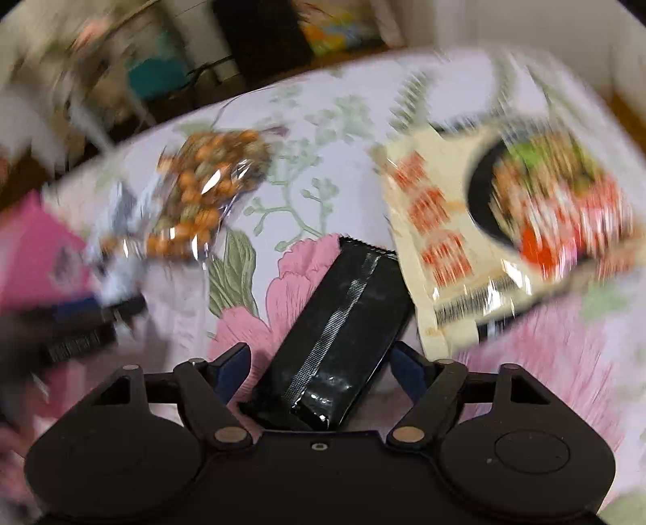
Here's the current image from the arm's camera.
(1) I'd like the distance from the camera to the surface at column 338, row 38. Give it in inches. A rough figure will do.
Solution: 45 in.
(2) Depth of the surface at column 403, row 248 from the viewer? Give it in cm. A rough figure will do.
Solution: 16 cm.
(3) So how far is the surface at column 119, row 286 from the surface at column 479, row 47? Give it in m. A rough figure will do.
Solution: 0.51 m.
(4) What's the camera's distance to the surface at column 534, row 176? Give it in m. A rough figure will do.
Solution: 0.13 m.
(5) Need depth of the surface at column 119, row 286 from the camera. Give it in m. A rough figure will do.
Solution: 0.21 m.
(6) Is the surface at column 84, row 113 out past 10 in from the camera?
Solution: Yes.
